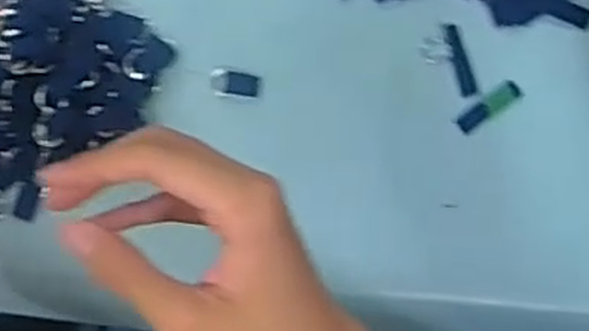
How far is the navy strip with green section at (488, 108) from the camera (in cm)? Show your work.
Edges: (457, 126), (519, 87)
Physical span: about 4.6 cm
Span in the image = sqrt((519 - 457)^2 + (126 - 87)^2) = 73 px
Focal length: about 870 px
Depth = focal length * physical span / span in the image = 870 * 4.6 / 73 = 54.8 cm
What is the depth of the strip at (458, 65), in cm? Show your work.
Edges: (447, 24), (471, 97)
Physical span: about 4.8 cm
Span in the image = sqrt((471 - 447)^2 + (97 - 24)^2) = 77 px
Depth = focal length * physical span / span in the image = 870 * 4.8 / 77 = 54.2 cm
